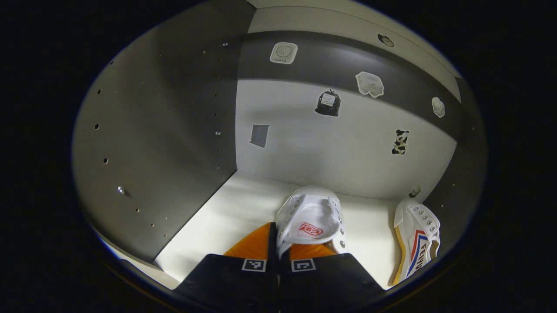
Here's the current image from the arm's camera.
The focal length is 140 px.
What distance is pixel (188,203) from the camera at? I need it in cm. 14.8 centimeters
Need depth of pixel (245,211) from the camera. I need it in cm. 19.2 centimeters
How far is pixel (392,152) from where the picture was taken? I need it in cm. 18.0 centimeters
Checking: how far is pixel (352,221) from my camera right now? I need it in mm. 184 millimeters
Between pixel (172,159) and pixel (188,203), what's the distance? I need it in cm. 7.6 centimeters
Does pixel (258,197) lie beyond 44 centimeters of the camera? no
